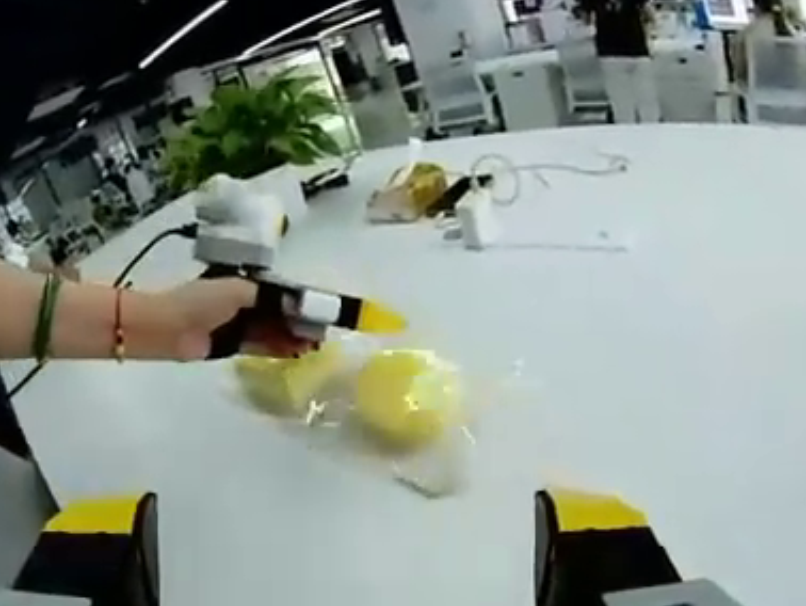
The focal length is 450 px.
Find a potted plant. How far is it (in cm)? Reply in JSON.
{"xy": [256, 133], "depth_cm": 82.6}
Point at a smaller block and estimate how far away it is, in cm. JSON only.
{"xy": [282, 376], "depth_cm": 40.7}
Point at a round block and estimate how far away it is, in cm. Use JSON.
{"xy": [406, 397], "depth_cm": 33.0}
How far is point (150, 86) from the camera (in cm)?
476.1
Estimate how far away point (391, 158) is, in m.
1.19
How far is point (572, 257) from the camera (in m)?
0.48
